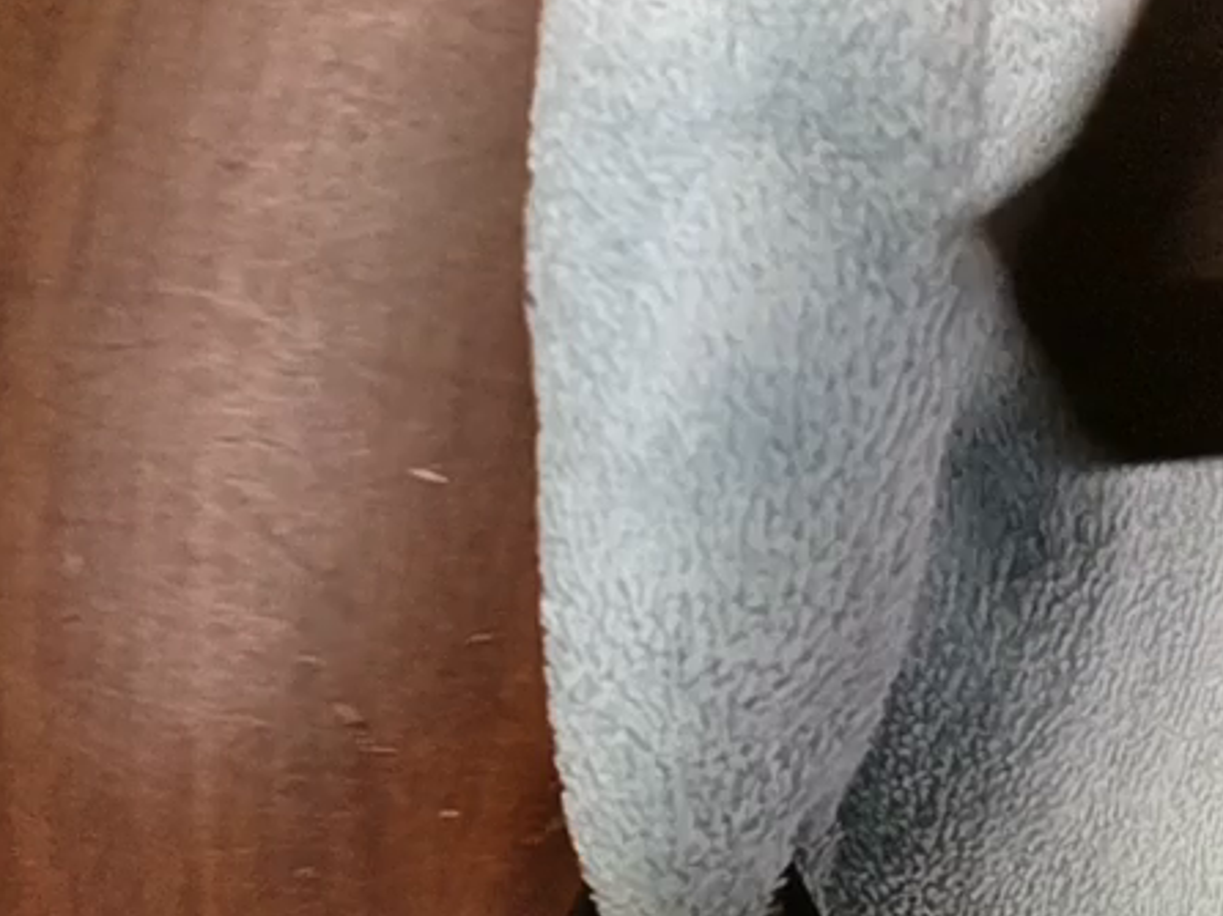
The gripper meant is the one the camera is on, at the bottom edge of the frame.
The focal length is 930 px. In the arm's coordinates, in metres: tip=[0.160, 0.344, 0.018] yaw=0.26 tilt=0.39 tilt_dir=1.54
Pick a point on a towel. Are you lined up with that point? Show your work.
Towel: pixel (1133, 758)
Going straight down, the gripper lands at: (694, 887)
Error right in the picture ≈ 0.057 m
Error up in the picture ≈ 0.007 m
Picture right, in the arm's axes = (cos(yaw), sin(yaw)) = (cos(0.26), sin(0.26)) = (0.966, 0.257)
Picture up, in the arm's axes = (-sin(yaw), cos(yaw)) = (-0.257, 0.966)
Move = error right × picture right + error up × picture up = 0.057 × (0.966, 0.257) + 0.007 × (-0.257, 0.966) = (0.053, 0.021) m
Target = tip + move = (0.160, 0.344) + (0.053, 0.021) = (0.213, 0.365) m
Length of the move = √(0.053² + 0.021²) = 0.057 m
Lined up (within 0.02 m)? 0.057 ≥ 0.02, so no
